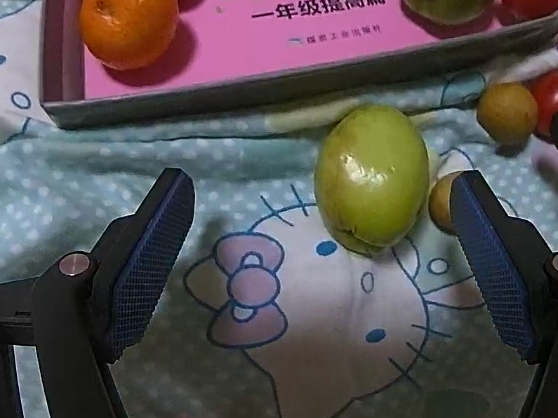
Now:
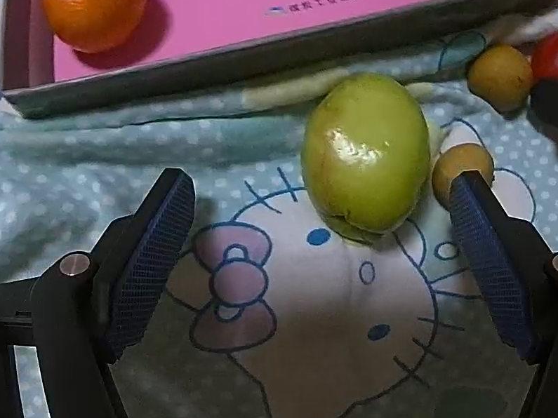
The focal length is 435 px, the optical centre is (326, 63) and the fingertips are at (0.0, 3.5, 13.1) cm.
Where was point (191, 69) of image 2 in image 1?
[221, 93]
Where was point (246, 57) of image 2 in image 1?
[270, 85]
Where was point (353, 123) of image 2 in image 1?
[363, 148]
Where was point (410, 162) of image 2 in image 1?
[411, 185]
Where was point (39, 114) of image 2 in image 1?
[76, 125]
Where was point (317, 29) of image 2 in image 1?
[335, 64]
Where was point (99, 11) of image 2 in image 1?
[136, 34]
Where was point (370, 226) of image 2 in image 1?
[373, 240]
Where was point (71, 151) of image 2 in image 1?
[103, 161]
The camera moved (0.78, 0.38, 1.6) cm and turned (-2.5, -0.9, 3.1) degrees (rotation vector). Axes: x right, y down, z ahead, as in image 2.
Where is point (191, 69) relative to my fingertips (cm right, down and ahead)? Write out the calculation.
Same point in image 1: (221, 93)
Lens distortion: small
With the camera's turn undone = (221, 93) rotated by (2.5, 0.9, -3.1) degrees = (230, 79)
Shift in x = 230 - 191 = 39 px
Pixels from centre = 230 - 326 = -96 px
Depth = (focal length * move right - pixels from centre * move ahead) / shift = (435 * 0.78 - (-96) * 1.6) / 39 = (339.3 - (-153.6)) / 39 = 492.9 / 39 = 12.6 cm
Right of the camera = (x - centre x) * depth / focal length = (191 - 326) * 12.6 / 435 = -3.9 cm
Down from the camera = (y - centre y) * depth / focal length = (69 - 63) * 12.6 / 435 = 0.2 cm
From the fingertips = (right, down, depth) - fingertips = (-3.9, 0.2, 12.6) - (0.0, 3.5, 13.1) = (-3.9, -3.3, -0.5) cm
Between the fingers? no
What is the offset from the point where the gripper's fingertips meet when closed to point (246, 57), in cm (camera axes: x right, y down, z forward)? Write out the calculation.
Same point in image 1: (270, 85)
Lens distortion: small
With the camera's turn undone = (270, 85) rotated by (2.5, 0.9, -3.1) degrees = (278, 69)
Shift in x = 278 - 246 = 32 px
Pixels from centre = 278 - 326 = -48 px
Depth = (focal length * move right - pixels from centre * move ahead) / shift = (435 * 0.78 - (-48) * 1.6) / 32 = (339.3 - (-76.8)) / 32 = 416.1 / 32 = 13.0 cm
Right of the camera = (x - centre x) * depth / focal length = (246 - 326) * 13.0 / 435 = -2.4 cm
Down from the camera = (y - centre y) * depth / focal length = (57 - 63) * 13.0 / 435 = -0.2 cm
From the fingertips = (right, down, depth) - fingertips = (-2.4, -0.2, 13.0) - (0.0, 3.5, 13.1) = (-2.4, -3.7, -0.1) cm
Between the fingers? no
